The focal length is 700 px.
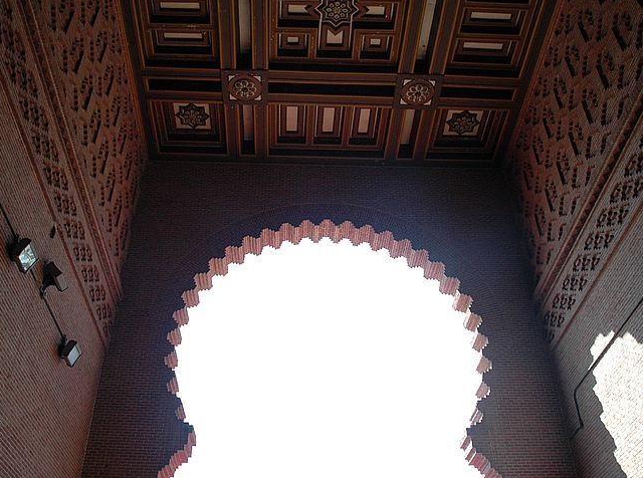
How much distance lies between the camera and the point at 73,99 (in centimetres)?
605

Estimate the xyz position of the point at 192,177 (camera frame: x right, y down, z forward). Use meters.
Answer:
(-1.61, -0.77, 8.70)

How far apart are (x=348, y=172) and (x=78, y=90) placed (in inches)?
147

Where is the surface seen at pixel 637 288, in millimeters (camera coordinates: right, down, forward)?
(2556, 401, 5711)

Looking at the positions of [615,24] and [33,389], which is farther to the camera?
[615,24]

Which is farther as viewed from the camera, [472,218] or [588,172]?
[472,218]

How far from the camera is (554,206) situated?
753cm

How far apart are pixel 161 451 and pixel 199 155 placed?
3728 mm

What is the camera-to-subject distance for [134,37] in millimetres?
7536

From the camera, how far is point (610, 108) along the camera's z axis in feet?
20.8

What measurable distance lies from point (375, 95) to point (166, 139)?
2644 millimetres

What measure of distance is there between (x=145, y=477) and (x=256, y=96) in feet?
14.1

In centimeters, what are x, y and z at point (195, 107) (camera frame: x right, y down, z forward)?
(-151, -157, 835)

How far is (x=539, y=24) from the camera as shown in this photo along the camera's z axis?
7.55 meters

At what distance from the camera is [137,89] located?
802 centimetres

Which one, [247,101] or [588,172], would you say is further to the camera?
[247,101]

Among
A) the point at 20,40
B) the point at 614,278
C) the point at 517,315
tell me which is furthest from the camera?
the point at 517,315

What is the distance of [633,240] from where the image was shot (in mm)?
5827

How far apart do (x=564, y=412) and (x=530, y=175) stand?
272 centimetres

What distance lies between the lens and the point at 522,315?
7.81 metres

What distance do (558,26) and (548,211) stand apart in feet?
6.44

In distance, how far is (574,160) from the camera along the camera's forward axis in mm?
7079

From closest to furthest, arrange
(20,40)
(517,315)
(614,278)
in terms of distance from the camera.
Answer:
(20,40) < (614,278) < (517,315)
